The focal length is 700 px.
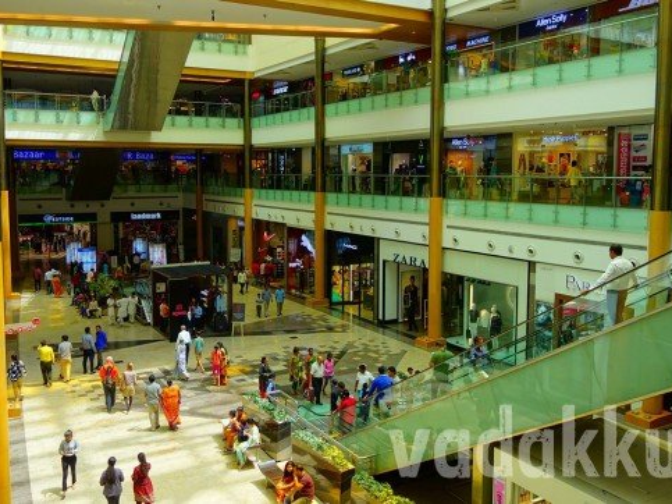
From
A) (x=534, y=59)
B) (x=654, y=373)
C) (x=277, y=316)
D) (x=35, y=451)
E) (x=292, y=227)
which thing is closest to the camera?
(x=654, y=373)

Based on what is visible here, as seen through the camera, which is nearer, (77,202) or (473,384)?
(473,384)

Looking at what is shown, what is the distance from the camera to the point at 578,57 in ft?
50.0

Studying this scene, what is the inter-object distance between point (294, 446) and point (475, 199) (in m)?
8.98

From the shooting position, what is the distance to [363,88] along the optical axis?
23535mm

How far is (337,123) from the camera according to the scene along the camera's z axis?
25067 millimetres

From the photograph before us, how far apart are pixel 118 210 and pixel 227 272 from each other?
1839cm

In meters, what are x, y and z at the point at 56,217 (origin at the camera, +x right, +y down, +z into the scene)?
(-14.79, -1.80, 36.75)

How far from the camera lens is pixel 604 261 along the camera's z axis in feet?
48.5

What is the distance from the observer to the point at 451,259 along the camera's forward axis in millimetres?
19949

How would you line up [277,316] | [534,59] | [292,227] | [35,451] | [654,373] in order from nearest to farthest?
1. [654,373]
2. [35,451]
3. [534,59]
4. [277,316]
5. [292,227]

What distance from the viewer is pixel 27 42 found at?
25.7 m

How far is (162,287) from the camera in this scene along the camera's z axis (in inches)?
902

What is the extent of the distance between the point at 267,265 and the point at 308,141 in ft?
21.7

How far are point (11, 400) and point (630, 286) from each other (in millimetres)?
13268

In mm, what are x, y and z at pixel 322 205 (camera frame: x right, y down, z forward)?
(-532, -1776, 26651)

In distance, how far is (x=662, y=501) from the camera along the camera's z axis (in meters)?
7.96

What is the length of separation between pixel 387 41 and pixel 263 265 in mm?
12401

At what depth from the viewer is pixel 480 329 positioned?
19916mm

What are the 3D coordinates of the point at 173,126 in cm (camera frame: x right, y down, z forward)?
(-708, -548, 3031)

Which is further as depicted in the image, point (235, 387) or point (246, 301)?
point (246, 301)

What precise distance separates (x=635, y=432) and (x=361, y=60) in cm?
2055

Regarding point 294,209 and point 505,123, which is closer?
point 505,123
